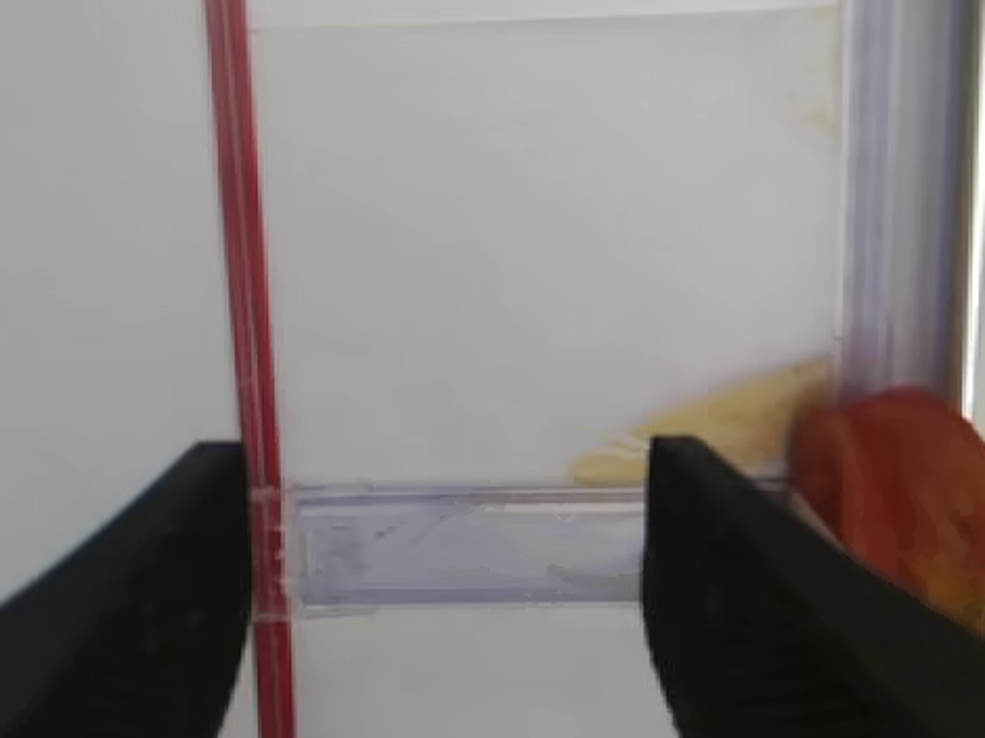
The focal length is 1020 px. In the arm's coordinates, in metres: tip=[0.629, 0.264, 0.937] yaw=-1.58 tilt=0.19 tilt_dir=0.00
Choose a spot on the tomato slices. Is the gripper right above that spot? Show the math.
Tomato slices: at (904, 493)
Going straight down, the gripper lands at: (441, 270)
Error right in the image: about 0.109 m
Error up in the image: about -0.047 m
Image right, in the arm's axes = (cos(yaw), sin(yaw)) = (cos(-1.58), sin(-1.58)) = (-0.009, -1.000)
Image up, in the arm's axes = (-sin(yaw), cos(yaw)) = (1.000, -0.009)
Move = error right * image right + error up * image up = 0.109 * (-0.009, -1.000) + (-0.047) * (1.000, -0.009) = (-0.048, -0.109) m
New position = tip + move = (0.629, 0.264) + (-0.048, -0.109) = (0.581, 0.155) m
Distance to move = sqrt((-0.048)^2 + (-0.109)^2) = 0.119 m
Lined up (within 0.02 m)? 0.119 >= 0.02, so no
